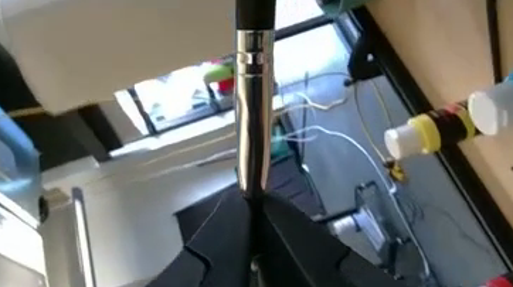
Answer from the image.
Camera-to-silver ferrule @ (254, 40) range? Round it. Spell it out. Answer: nine centimetres
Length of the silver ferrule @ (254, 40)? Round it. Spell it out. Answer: four centimetres
